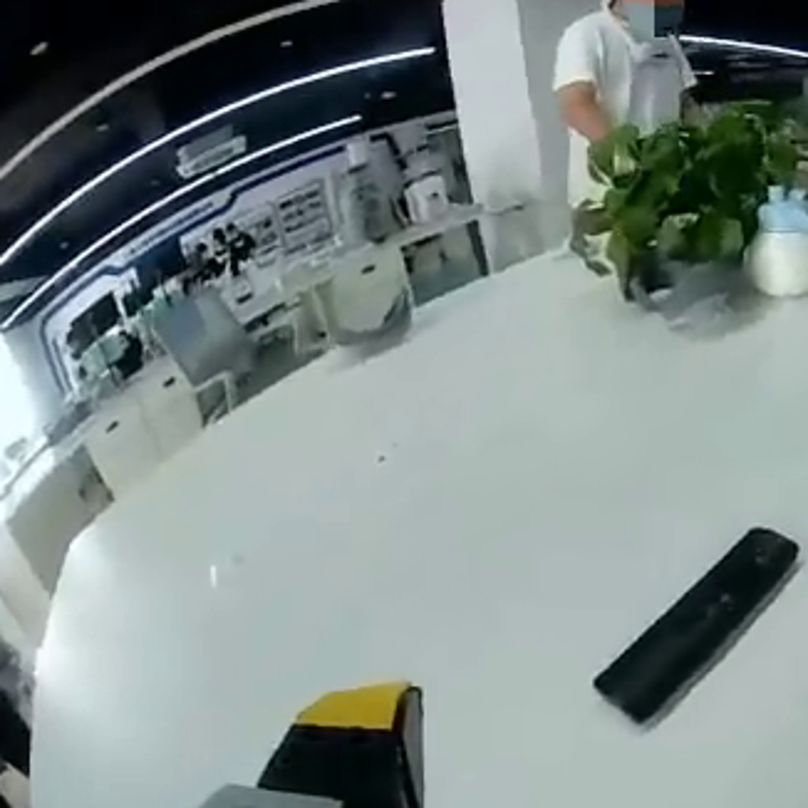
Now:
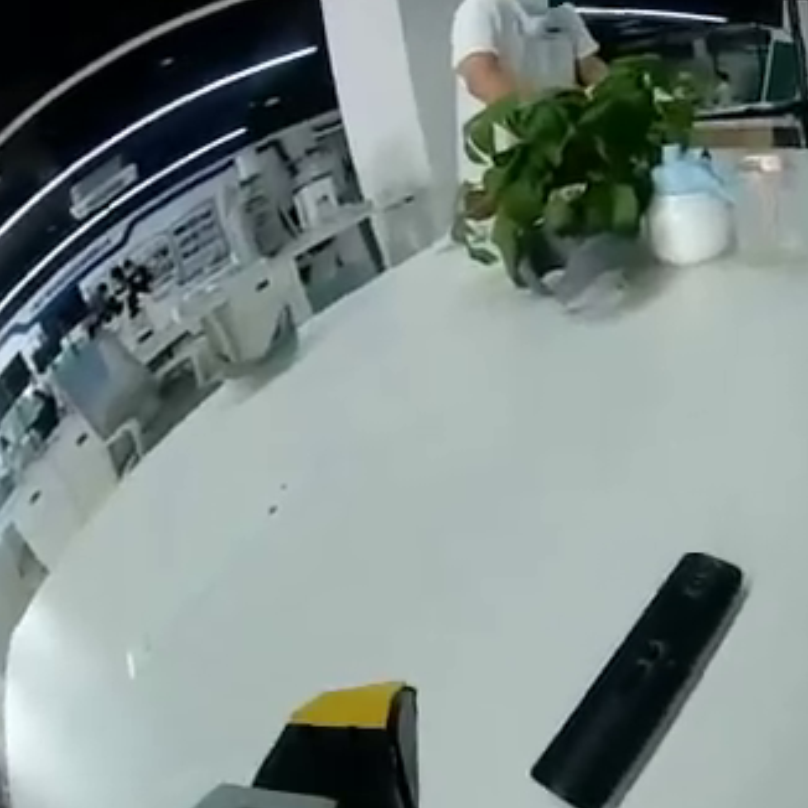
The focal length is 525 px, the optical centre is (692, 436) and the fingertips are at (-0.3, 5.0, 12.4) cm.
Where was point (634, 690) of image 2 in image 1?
[694, 628]
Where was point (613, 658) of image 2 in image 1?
[678, 602]
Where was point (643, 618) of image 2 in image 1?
[709, 574]
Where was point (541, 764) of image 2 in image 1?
[603, 677]
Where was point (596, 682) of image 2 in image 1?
[661, 619]
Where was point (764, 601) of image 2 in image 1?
out of view
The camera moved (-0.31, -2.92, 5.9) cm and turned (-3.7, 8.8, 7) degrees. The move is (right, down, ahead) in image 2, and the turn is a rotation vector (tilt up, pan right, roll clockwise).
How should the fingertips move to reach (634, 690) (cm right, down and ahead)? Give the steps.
Match in image 1: (694, 628)
Lens distortion: too large to triangulate
Estimated depth ≈ 22.9 cm
Right of the camera ≈ -2.8 cm
Down from the camera ≈ 12.1 cm
From the fingertips = (right, down, depth) - fingertips = (-2.8, 12.1, 22.9) - (-0.3, 5.0, 12.4) = (-2.5, 7.1, 10.5) cm
If I closed now, would that point be between the fingertips? no
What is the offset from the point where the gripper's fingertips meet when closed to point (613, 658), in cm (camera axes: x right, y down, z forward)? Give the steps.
Match in image 1: (678, 602)
Lens distortion: too large to triangulate
Estimated depth ≈ 24.5 cm
Right of the camera ≈ -4.0 cm
Down from the camera ≈ 11.1 cm
From the fingertips = (right, down, depth) - fingertips = (-4.0, 11.1, 24.5) - (-0.3, 5.0, 12.4) = (-3.7, 6.1, 12.1) cm
If I closed now, would that point be between the fingertips? no
